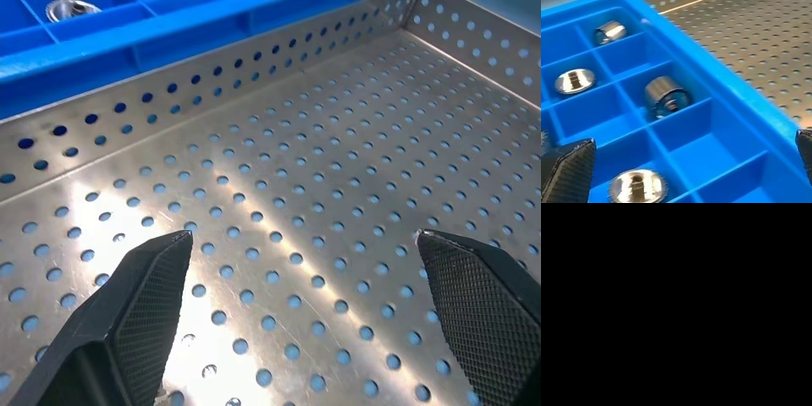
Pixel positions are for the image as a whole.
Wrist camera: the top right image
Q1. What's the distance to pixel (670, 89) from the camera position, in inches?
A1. It's roughly 9.2 inches from the lens.

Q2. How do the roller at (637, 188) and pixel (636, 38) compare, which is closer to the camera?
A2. Should be the roller at (637, 188).

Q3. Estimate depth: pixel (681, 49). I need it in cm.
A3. Roughly 24.5 centimeters.

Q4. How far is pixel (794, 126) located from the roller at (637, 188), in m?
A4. Around 0.096 meters.

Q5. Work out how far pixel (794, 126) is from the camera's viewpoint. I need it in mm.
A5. That's 176 millimeters.

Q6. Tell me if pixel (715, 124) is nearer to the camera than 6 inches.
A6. no

